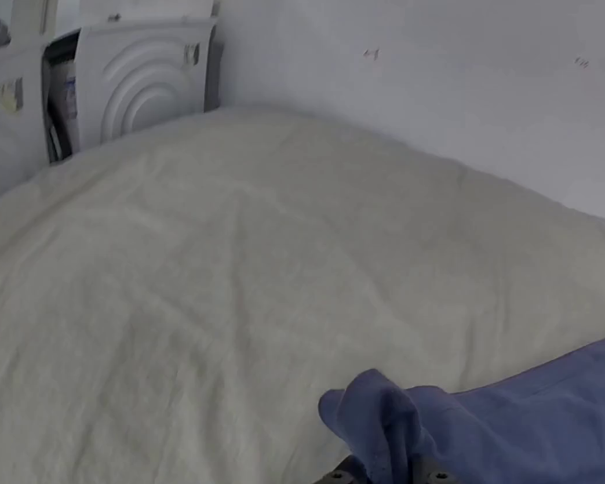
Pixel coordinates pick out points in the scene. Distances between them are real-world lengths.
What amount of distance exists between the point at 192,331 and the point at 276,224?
0.208m

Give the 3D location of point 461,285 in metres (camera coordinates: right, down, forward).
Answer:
(0.201, 0.051, 0.382)

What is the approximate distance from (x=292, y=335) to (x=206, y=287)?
11.6 cm

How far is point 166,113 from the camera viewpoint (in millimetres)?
1099

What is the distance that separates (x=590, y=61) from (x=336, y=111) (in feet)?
2.877

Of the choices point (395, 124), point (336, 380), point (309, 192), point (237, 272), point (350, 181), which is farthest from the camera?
point (395, 124)

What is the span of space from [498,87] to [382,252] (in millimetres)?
834

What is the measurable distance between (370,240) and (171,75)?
1019 millimetres

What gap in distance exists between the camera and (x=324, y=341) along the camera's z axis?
301 millimetres

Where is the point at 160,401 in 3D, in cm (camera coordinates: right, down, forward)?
(-12.5, 12.1, 24.0)

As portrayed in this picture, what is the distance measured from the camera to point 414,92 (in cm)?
100.5

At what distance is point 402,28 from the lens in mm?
932

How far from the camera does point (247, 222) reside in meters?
0.466

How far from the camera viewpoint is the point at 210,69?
1232 millimetres

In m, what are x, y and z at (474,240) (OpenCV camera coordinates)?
(0.276, -0.011, 0.486)

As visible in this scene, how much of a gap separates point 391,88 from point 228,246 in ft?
2.935

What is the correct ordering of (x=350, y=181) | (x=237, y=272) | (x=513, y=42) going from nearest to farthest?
(x=237, y=272), (x=350, y=181), (x=513, y=42)

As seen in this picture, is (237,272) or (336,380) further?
(237,272)

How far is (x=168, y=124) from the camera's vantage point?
90.6 centimetres

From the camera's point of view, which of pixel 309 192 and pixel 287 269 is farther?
pixel 309 192

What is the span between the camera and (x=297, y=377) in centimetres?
26.6

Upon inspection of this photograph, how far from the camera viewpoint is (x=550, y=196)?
0.893m

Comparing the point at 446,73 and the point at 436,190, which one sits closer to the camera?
the point at 436,190
